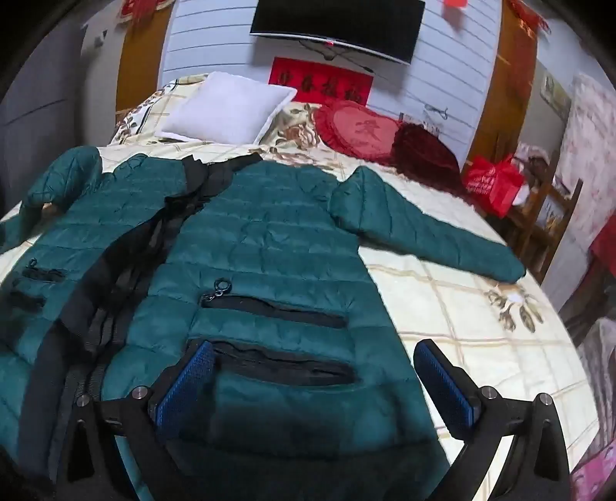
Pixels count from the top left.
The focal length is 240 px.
Distance of the spot at (445, 345) relative to the spot at (174, 238)? (Unit: centimetres)
29.2 centimetres.

what is distance between the spot at (440, 397) and the spot at (354, 379)
(Unit: centimetres)
7.5 centimetres.

What's the z-distance of the spot at (440, 397) from the camera? (Unit: centimetres)
7.3 centimetres.

closer one? the spot at (174, 238) / the spot at (219, 358)
The spot at (219, 358).

Distance to the spot at (201, 202) exceeds distance to the spot at (445, 345) by how much? (Unit: centimetres)
6.7 centimetres.

camera to the spot at (488, 382) longer than camera to the spot at (354, 379)? Return a boolean.
True

Find the distance between the spot at (488, 382) and the spot at (201, 202). (Unit: centimetres)
38.9 centimetres.

